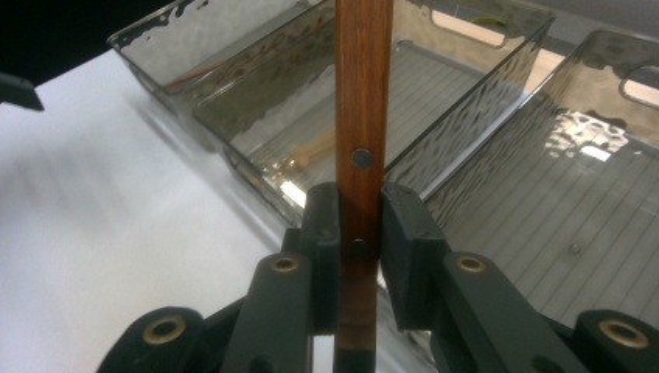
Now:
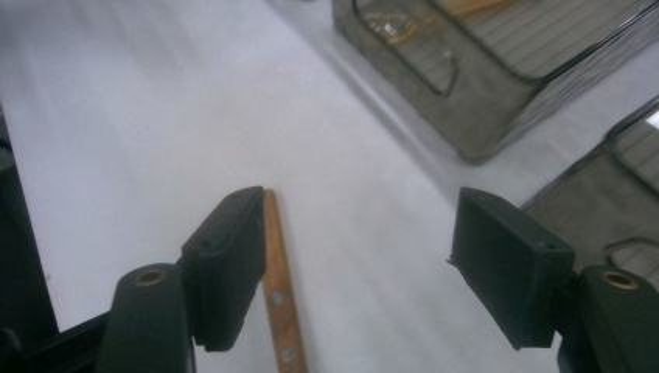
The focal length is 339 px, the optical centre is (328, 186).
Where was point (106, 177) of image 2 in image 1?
[42, 330]
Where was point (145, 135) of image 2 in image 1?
[79, 286]
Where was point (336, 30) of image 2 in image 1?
[232, 175]
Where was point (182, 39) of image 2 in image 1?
[114, 198]
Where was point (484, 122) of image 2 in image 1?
hidden
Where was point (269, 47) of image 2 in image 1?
[182, 195]
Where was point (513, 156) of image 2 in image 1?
hidden
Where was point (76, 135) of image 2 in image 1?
[19, 295]
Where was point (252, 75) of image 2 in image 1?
[168, 221]
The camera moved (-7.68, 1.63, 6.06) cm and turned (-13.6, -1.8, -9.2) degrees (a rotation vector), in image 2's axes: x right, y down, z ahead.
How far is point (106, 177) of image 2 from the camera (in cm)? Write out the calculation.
Match in image 1: (42, 330)
Lens distortion: small
With the camera's turn undone = (42, 330) rotated by (13.6, 1.8, 9.2) degrees = (62, 198)
Shift in x = 62 − 106 = -44 px
Pixels from centre = 62 − 328 = -266 px
Depth = (focal length × move right − pixels from centre × move ahead) / shift = (339 × (-7.68) − (-266) × 6.06) / (-44) = (-2603.52 − (-1611.96)) / (-44) = -991.56 / (-44) = 22.5 cm
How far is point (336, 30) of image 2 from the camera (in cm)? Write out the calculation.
Match in image 1: (232, 175)
Lens distortion: small
With the camera's turn undone = (232, 175) rotated by (13.6, 1.8, 9.2) degrees = (249, 78)
Shift in x = 249 − 336 = -87 px
Pixels from centre = 249 − 328 = -79 px
Depth = (focal length × move right − pixels from centre × move ahead) / shift = (339 × (-7.68) − (-79) × 6.06) / (-87) = (-2603.52 − (-478.74)) / (-87) = -2124.78 / (-87) = 24.4 cm
